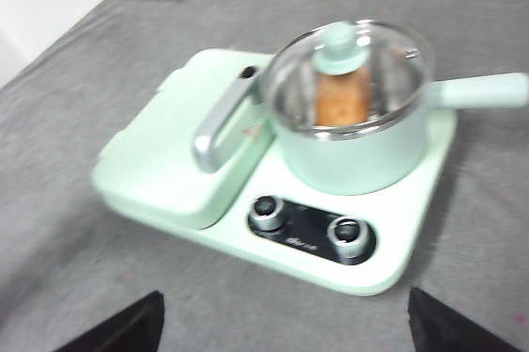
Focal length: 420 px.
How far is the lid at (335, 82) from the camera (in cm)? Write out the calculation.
Physical size ≈ 15.6 cm
Edges: (267, 104), (432, 53)
Apparent size = sqrt((432 - 267)^2 + (104 - 53)^2) = 173 px
Distance = focal length * physical size / apparent size = 420 * 15.6 / 173 = 37.9 cm
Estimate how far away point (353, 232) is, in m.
0.378
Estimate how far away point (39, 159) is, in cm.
66.7
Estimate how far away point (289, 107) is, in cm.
42.6
